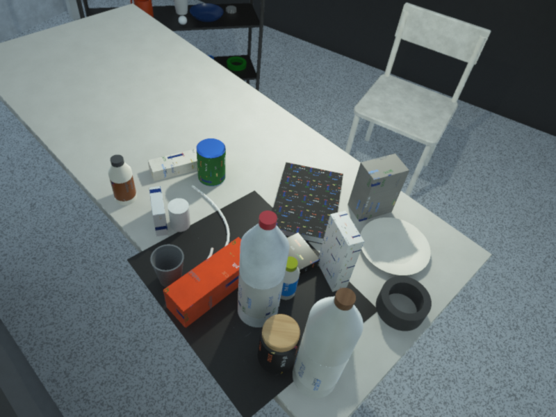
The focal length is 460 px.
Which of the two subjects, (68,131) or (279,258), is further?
(68,131)

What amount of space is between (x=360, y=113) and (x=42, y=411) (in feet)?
5.872

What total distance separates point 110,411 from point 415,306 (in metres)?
1.253

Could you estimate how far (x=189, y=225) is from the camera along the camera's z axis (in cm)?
111.7

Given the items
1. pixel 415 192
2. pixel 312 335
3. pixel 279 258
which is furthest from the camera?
pixel 415 192

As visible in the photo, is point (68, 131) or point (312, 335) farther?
point (68, 131)

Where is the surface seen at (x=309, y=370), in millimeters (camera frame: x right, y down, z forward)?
(55, 283, 798)

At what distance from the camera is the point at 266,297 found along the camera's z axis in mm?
871

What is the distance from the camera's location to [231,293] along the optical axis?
1011 mm

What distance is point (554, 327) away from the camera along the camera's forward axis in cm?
208.4

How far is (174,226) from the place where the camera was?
1097 mm

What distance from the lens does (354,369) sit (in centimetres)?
92.4

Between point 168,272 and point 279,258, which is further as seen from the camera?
point 168,272

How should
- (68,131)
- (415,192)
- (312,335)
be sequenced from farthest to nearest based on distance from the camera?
(415,192)
(68,131)
(312,335)

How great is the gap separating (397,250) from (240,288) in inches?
17.22

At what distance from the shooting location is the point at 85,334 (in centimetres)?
186.8

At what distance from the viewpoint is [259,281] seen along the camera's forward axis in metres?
0.826

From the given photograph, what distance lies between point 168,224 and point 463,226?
1823 millimetres

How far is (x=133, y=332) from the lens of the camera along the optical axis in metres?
1.892

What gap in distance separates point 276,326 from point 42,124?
37.24 inches

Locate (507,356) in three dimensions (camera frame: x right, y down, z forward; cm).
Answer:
(99.0, 63.9, 196.9)

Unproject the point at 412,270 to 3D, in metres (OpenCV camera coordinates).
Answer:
(0.318, 0.145, 1.081)

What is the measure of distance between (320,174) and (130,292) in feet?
3.851
